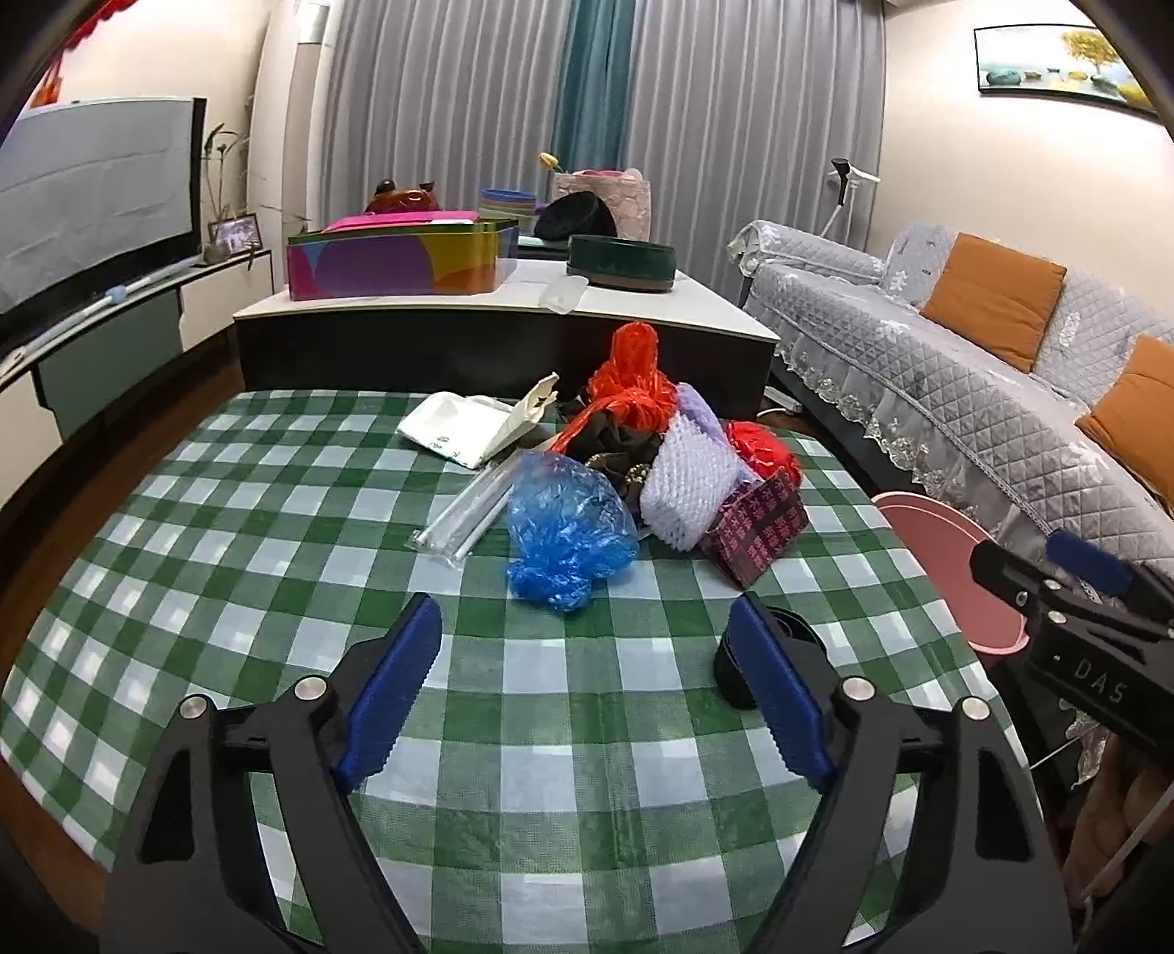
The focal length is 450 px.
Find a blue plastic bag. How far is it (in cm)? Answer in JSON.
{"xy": [572, 531], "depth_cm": 24.5}
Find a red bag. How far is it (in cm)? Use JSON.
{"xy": [756, 445], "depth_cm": 34.9}
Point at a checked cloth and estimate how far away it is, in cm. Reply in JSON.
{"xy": [572, 789], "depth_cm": 15.8}
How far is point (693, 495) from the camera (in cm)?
27.5
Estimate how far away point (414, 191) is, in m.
0.48
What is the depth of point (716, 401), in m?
0.45
